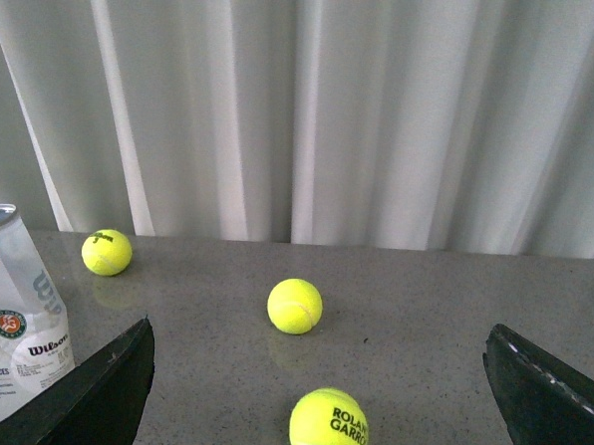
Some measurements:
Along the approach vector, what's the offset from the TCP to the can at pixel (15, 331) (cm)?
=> 14.6
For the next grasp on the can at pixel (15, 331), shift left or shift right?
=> left
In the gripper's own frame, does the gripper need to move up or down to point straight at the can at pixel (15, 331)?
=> down
